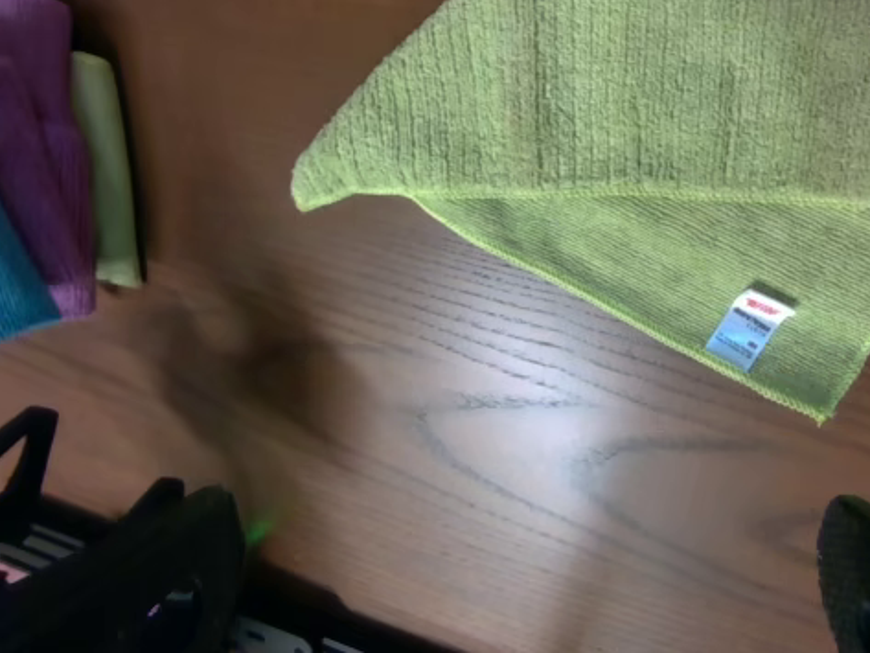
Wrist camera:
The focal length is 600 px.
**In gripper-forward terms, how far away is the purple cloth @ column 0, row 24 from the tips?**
26.2 centimeters

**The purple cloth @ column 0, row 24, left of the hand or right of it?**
left

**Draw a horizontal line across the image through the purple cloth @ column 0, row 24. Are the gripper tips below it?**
yes

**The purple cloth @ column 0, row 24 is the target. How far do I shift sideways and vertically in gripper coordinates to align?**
left by 26.8 centimeters and up by 8.2 centimeters

